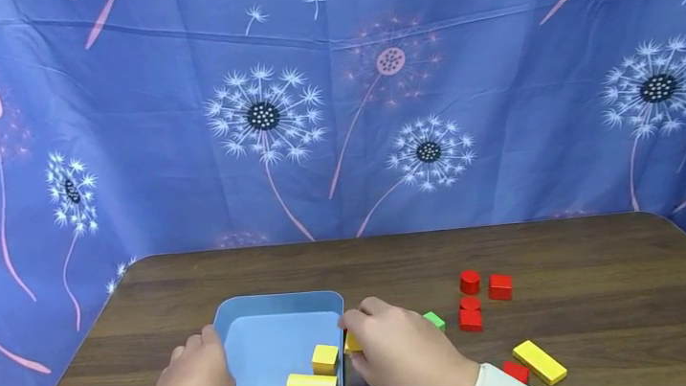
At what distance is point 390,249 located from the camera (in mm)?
823

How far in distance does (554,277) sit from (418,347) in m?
0.411

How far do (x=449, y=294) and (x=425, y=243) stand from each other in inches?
6.24

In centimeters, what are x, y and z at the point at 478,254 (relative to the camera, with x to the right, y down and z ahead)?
(24.1, 12.0, 77.8)

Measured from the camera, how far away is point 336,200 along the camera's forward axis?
0.798m

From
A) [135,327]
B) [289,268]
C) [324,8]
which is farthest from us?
[289,268]

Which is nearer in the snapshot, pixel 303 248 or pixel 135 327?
pixel 135 327

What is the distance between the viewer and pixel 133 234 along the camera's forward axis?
2.709ft

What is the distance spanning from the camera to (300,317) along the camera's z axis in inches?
24.75

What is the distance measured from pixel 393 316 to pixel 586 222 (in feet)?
1.979

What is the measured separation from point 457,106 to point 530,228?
308mm

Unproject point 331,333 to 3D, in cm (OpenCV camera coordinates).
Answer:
(-1.6, 21.8, 61.1)

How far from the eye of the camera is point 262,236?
0.847 metres

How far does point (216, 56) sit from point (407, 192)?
15.56 inches

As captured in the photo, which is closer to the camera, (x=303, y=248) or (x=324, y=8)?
(x=324, y=8)

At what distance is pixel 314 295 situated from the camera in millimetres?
643

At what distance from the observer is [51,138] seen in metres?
0.646

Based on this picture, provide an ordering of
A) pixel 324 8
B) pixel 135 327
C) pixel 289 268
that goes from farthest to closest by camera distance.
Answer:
pixel 289 268, pixel 135 327, pixel 324 8

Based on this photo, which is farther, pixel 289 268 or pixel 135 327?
pixel 289 268

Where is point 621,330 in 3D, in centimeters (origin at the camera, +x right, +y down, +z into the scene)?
(38.0, 20.8, 59.0)

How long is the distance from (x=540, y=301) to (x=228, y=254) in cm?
55.6

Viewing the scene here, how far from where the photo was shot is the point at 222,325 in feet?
2.046

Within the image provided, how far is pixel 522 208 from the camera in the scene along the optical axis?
84.1 cm
